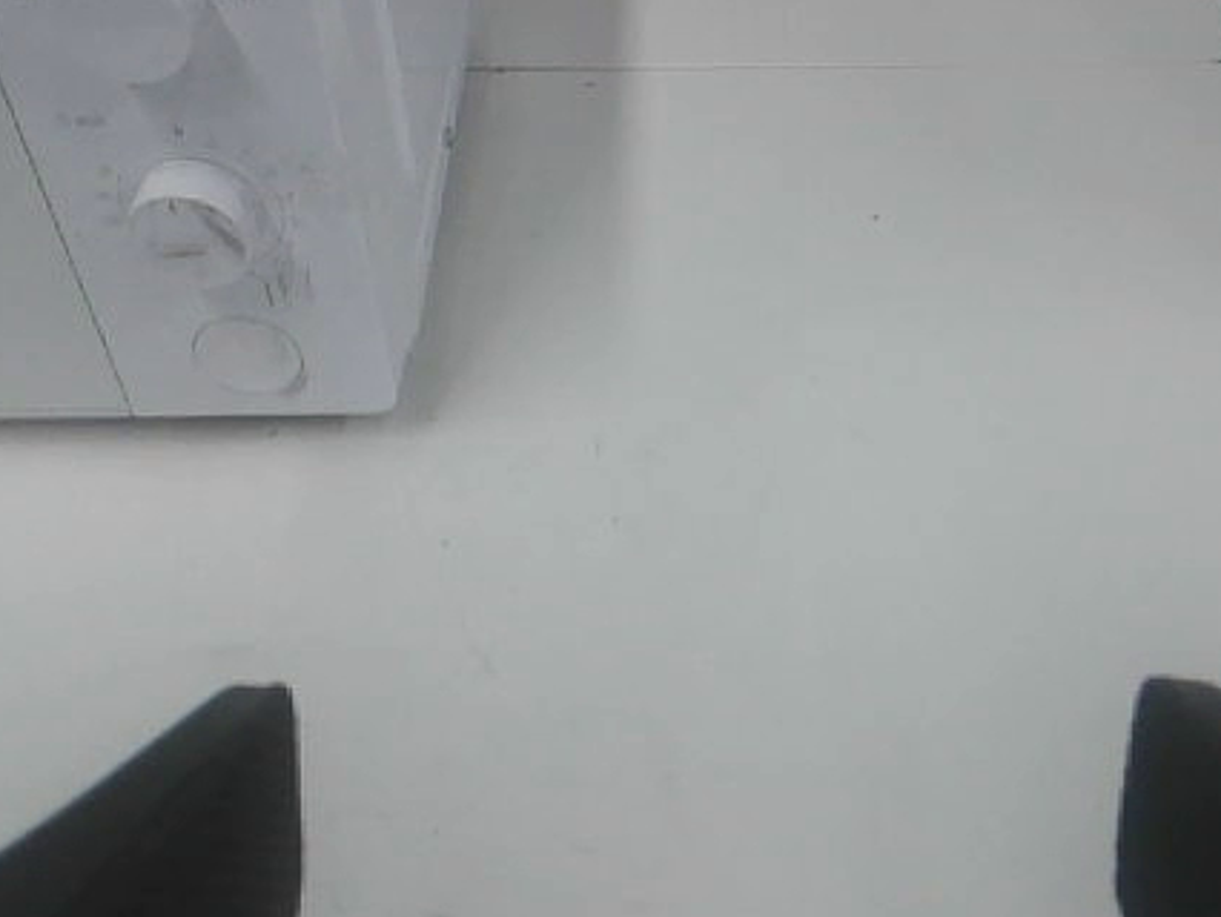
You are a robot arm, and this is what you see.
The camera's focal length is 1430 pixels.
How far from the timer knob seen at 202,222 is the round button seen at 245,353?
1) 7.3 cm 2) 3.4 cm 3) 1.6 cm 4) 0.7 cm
1) 7.3 cm
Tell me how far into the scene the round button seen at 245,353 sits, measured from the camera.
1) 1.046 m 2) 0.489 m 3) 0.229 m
2) 0.489 m
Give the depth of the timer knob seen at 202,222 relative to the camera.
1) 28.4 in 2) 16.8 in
2) 16.8 in
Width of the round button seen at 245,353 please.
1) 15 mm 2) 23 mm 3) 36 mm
3) 36 mm
